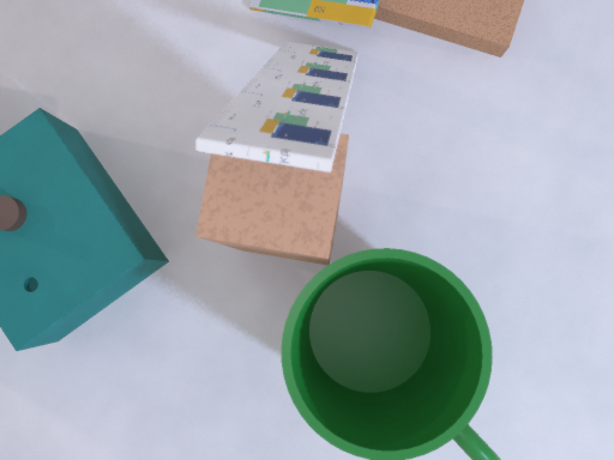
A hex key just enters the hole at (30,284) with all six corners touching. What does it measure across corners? ~0.8 cm
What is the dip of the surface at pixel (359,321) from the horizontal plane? ~0 deg
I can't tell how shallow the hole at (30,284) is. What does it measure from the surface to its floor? ~0.6 cm
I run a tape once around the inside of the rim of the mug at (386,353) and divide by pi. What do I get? ~8.2 cm
